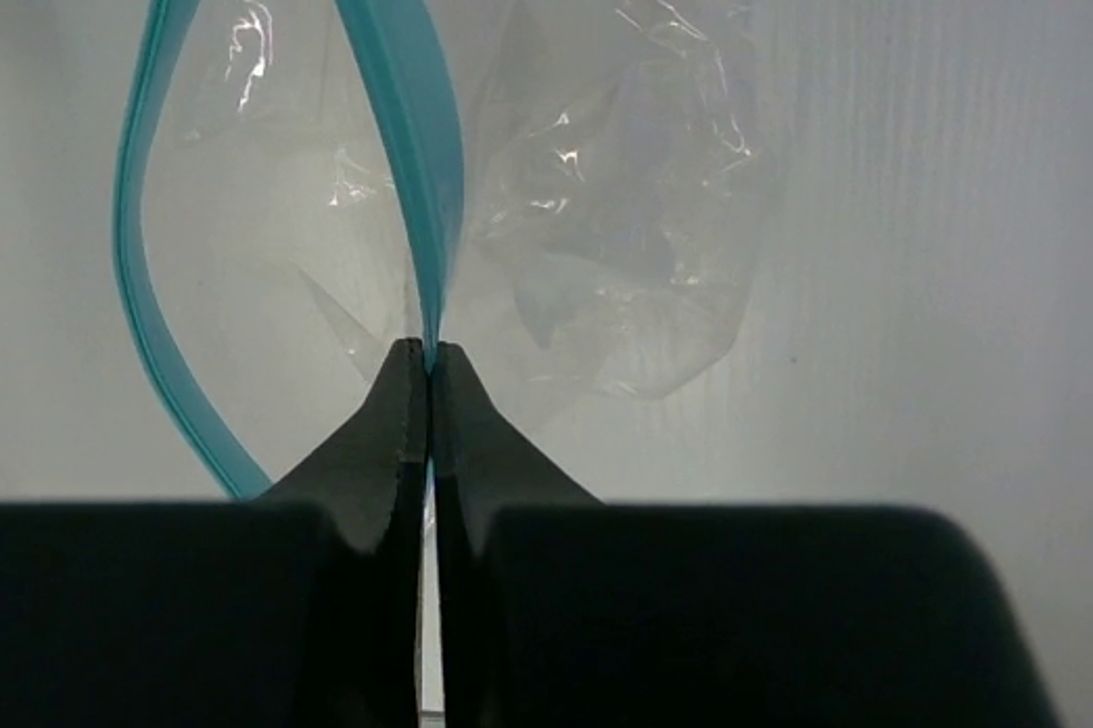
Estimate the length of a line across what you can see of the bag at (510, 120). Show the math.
Physical size ~ 22.0 cm
Edge pixels: (126, 120), (776, 120)
Size in the image = 776 - 126 = 650 px
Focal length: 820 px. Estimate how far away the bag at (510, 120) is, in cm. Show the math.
Distance = focal length * physical size / size in the image = 820 * 22.0 / 650 = 27.8 cm
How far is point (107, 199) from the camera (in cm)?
30.7
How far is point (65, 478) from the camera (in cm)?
35.9
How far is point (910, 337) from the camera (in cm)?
26.9
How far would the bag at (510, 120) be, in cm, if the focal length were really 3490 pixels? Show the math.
Distance = focal length * physical size / size in the image = 3490 * 22.0 / 650 = 118.1 cm
